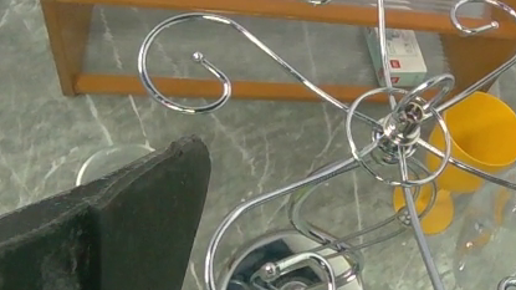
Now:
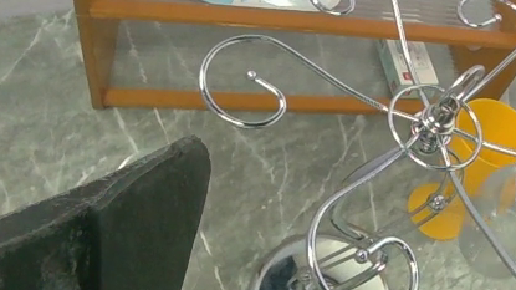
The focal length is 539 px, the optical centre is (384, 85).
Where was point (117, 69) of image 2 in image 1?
[90, 53]
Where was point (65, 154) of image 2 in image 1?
[33, 144]
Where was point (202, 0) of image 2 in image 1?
out of view
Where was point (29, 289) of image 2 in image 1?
on the gripper
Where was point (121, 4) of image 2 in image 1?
out of view
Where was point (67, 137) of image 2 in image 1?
[36, 126]
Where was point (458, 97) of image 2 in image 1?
moved
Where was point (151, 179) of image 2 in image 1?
on the gripper
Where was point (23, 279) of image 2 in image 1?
on the gripper
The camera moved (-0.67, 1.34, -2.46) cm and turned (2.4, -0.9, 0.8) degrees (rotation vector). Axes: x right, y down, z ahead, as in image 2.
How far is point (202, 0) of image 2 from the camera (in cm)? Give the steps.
In image 1: out of view, so can't triangulate
Depth by eye ~ 53.4 cm
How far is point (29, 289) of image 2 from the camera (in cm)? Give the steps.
In image 1: it moves with the camera, so can't triangulate
Depth by eye ~ 7.4 cm
